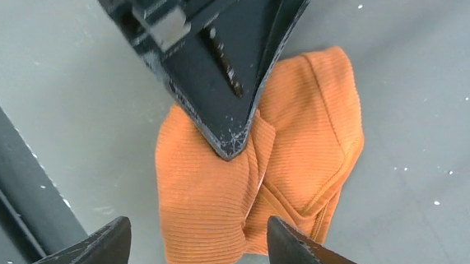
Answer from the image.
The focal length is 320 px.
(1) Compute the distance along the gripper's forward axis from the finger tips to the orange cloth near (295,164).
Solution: The orange cloth near (295,164) lies ahead of the gripper tips, along the gripper axis, by 4.4 cm.
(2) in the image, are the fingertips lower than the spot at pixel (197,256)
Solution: Nope.
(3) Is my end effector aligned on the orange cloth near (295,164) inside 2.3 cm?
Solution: nope
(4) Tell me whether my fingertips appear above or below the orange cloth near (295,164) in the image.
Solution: In the image, the fingertips are below the orange cloth near (295,164).
